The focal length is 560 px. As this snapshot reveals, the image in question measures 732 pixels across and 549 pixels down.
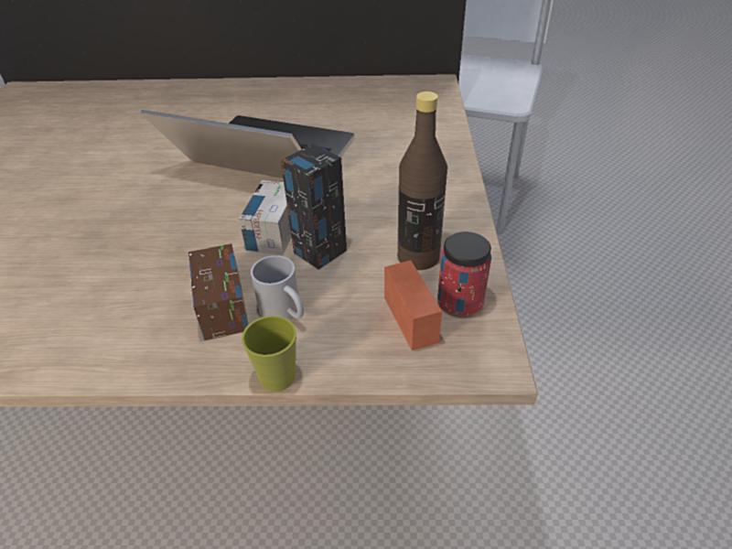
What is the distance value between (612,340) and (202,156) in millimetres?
1230

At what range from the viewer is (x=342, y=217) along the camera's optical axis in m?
0.965

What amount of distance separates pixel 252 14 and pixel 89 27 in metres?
0.444

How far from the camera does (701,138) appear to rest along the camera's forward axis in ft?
8.085

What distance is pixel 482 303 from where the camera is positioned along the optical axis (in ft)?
2.930

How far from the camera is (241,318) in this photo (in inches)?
33.92

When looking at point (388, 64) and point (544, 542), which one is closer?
point (544, 542)

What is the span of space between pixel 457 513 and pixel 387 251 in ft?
2.147

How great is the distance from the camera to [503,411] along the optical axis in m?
1.465

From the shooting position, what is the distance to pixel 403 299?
0.828 metres

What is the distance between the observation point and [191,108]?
1.459 m

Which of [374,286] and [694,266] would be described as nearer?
[374,286]

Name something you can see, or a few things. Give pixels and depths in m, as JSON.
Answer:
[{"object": "bottle", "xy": [422, 190], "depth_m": 0.868}, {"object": "cup", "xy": [272, 341], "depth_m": 0.806}, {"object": "mug", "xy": [279, 292], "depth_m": 0.853}, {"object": "box", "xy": [266, 220], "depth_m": 0.973}]

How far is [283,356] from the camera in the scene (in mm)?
741

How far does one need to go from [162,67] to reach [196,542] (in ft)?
4.033

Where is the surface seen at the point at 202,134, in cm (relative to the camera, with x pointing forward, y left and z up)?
(109.4, 31.7, 27.1)

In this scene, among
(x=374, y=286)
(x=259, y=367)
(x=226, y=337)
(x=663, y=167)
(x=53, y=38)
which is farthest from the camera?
(x=663, y=167)

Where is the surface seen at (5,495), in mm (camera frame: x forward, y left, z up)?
(1325, 849, -520)
